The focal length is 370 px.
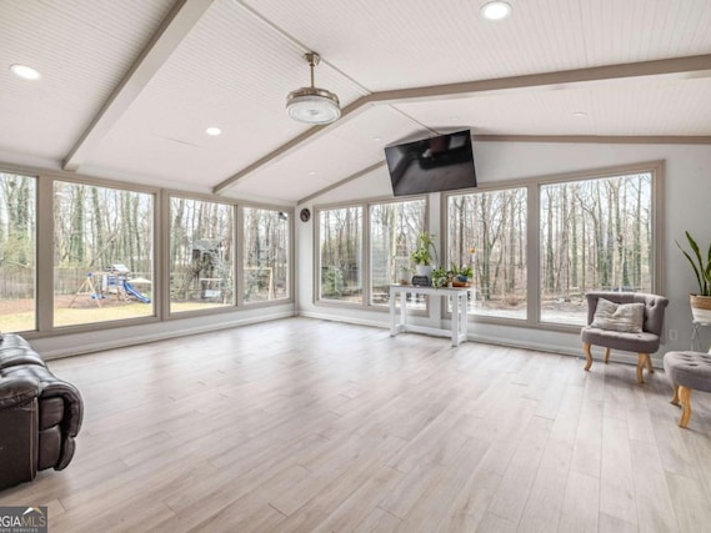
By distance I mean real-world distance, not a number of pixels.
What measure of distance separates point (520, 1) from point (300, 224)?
6.33 metres

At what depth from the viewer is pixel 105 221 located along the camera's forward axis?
5.49 meters

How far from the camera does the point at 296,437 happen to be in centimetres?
270

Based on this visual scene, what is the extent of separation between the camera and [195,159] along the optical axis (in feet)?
17.9

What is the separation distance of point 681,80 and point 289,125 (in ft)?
13.0

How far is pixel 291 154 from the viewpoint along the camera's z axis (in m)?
5.52

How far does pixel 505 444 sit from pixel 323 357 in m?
2.71

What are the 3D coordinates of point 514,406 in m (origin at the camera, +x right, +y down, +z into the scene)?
(1.40, 1.24, 3.18)

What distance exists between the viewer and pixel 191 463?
7.76ft

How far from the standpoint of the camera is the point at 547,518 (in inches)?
71.2

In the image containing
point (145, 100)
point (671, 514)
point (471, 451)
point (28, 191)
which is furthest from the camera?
point (28, 191)

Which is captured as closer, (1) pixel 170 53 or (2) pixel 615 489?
(2) pixel 615 489

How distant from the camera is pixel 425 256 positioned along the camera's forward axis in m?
5.93

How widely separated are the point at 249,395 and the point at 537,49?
3.87 metres

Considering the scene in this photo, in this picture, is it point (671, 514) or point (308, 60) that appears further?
point (308, 60)

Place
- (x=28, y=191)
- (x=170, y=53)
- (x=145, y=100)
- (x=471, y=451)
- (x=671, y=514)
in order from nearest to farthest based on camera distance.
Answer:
(x=671, y=514), (x=471, y=451), (x=170, y=53), (x=145, y=100), (x=28, y=191)

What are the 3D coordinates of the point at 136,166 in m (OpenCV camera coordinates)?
(-3.18, -1.46, 5.44)

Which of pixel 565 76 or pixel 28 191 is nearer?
pixel 565 76

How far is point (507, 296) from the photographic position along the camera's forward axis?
5471 mm

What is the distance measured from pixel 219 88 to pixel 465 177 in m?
3.44

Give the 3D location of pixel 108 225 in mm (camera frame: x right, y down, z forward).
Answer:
(-3636, -607, 5509)

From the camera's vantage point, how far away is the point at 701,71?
262cm

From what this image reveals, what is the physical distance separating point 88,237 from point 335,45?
4.46 metres
